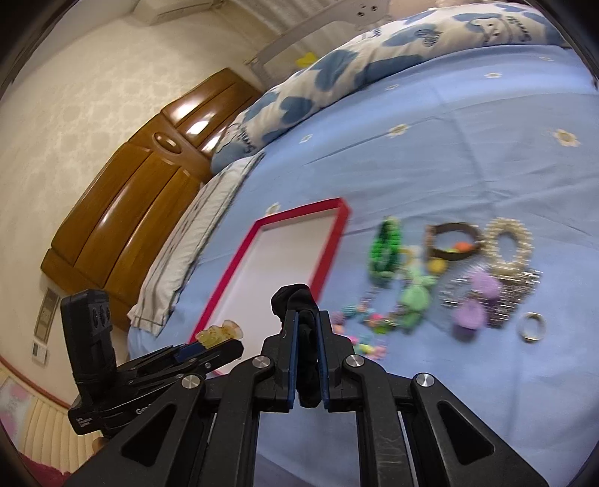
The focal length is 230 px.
Prompt: Estimate the camera's range to the surface at 220,131. Tell me briefly.
Response: 46.5 in, roughly.

Prompt: Need to know if the surface at 145,310 is further from the camera than the surface at 116,325. True or false?
Response: false

Prompt: Along the viewing direction, how far away is the surface at 193,408? Tell me briefly.
Response: Roughly 2.0 in.

